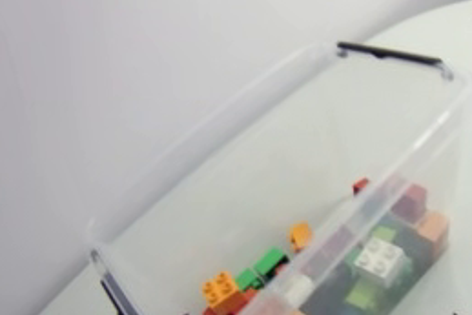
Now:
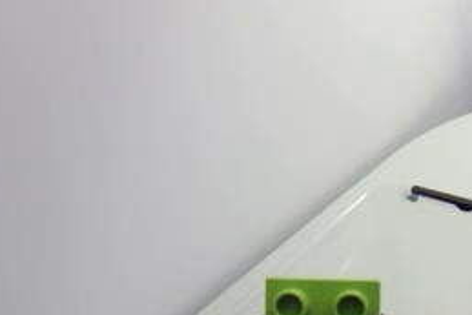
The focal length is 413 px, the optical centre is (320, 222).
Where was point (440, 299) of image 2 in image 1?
[377, 154]
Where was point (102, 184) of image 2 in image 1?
[81, 73]
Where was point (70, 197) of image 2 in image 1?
[53, 87]
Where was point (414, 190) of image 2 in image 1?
[340, 45]
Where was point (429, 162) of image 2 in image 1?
[401, 46]
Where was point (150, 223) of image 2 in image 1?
[126, 104]
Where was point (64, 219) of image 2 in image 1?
[49, 106]
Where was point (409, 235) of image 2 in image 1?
[340, 90]
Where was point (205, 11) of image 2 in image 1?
out of view
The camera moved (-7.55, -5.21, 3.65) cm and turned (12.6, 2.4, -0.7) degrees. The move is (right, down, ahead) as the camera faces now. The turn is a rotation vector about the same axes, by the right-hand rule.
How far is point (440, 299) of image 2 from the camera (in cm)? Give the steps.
Match in image 1: (377, 154)
Lens distortion: too large to triangulate
Estimated depth: about 38.7 cm
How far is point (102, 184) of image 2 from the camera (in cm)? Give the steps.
Match in image 1: (81, 73)
Lens distortion: too large to triangulate
Estimated depth: about 42.3 cm
